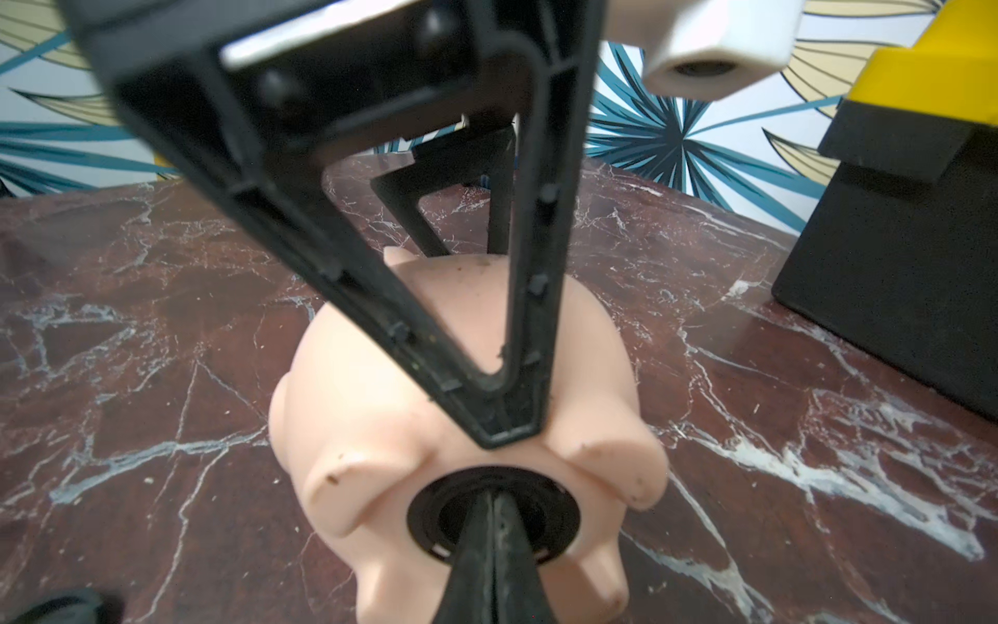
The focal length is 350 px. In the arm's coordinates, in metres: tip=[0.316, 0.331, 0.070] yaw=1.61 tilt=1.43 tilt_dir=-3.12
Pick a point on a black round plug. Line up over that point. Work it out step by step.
Black round plug: pixel (426, 521)
Spot straight below the gripper: (492, 507)
Error right in the picture ≈ -0.017 m
Error up in the picture ≈ -0.006 m
Picture right, in the arm's axes = (cos(yaw), sin(yaw)) = (cos(1.61), sin(1.61)) = (-0.039, 0.999)
Picture up, in the arm's axes = (-sin(yaw), cos(yaw)) = (-0.999, -0.039)
Move = error right * picture right + error up * picture up = -0.017 * (-0.039, 0.999) + (-0.006) * (-0.999, -0.039) = (0.007, -0.017) m
New position = tip + move = (0.316, 0.331) + (0.007, -0.017) = (0.323, 0.314) m
Distance to move = sqrt(0.007^2 + (-0.017)^2) = 0.018 m
Already lined up (within 0.02 m)? 0.018 < 0.02, so yes
